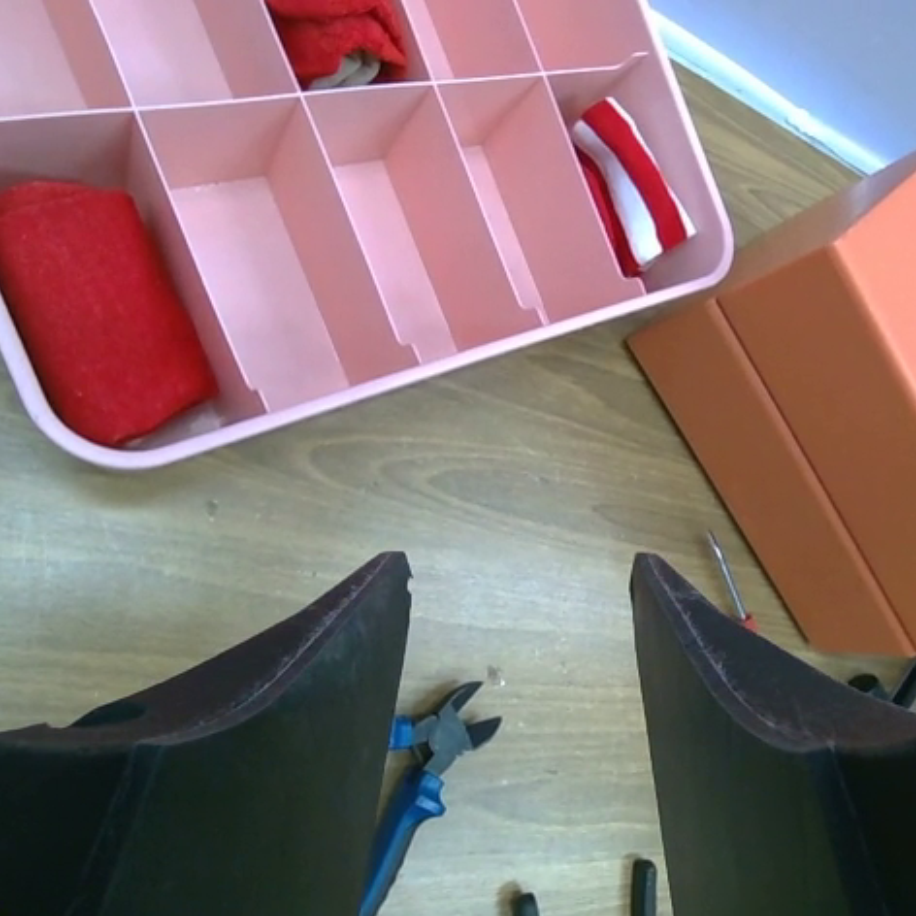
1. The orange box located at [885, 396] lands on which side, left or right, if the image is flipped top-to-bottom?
right
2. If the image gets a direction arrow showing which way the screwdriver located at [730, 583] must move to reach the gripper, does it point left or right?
left
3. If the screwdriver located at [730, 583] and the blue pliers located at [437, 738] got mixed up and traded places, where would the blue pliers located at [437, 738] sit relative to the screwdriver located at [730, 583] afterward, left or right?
right
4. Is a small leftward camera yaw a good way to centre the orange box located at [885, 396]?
no
